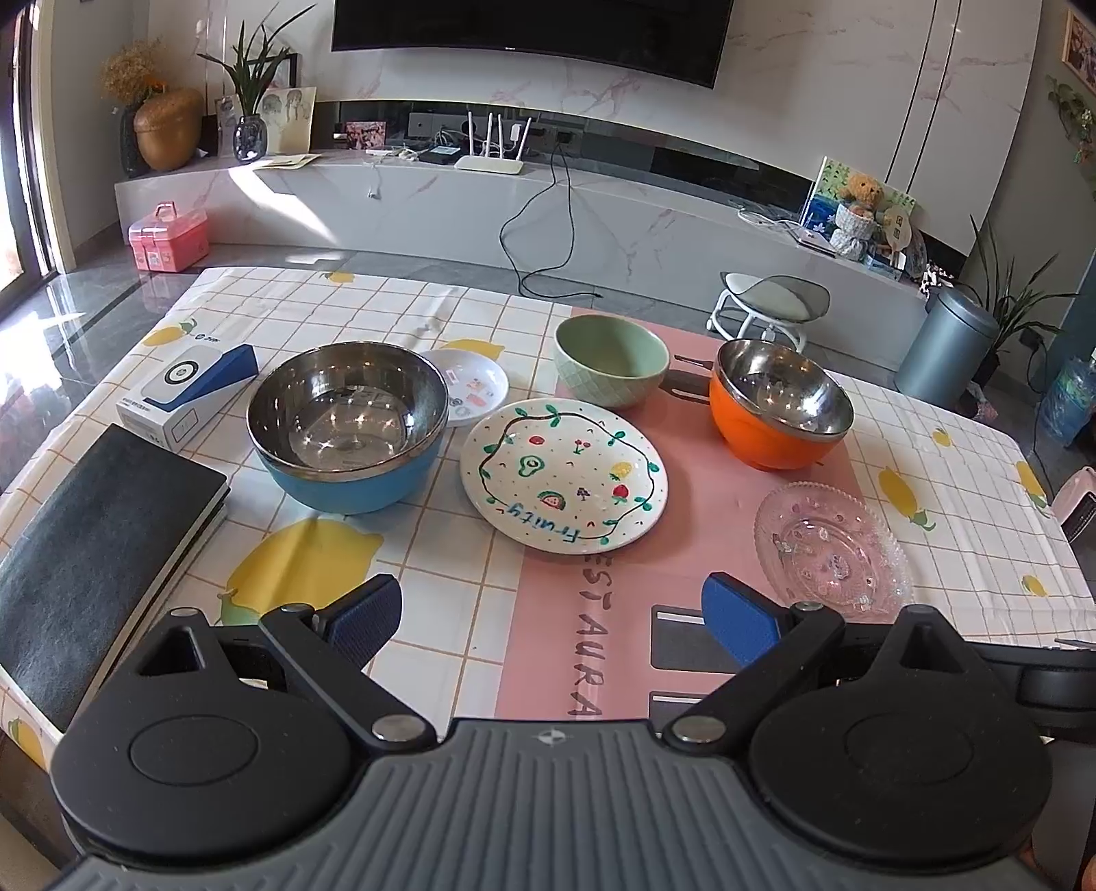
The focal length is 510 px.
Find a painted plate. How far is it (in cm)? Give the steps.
Position in the image: (561, 474)
Endpoints: (462, 476), (666, 476)
Size in pixels = 666 - 462 = 204 px
Real size ≈ 14.1 cm
Depth = focal length × real size / size in pixels = 510 × 14.1 / 204 = 35.2 cm
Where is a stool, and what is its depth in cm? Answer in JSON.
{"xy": [781, 304], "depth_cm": 112.8}
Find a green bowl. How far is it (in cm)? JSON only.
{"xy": [622, 347], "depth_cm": 43.4}
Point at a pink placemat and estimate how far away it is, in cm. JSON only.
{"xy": [583, 614], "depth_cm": 28.4}
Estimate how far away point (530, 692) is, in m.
0.246
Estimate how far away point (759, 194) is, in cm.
142.2
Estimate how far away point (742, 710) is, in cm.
6.3
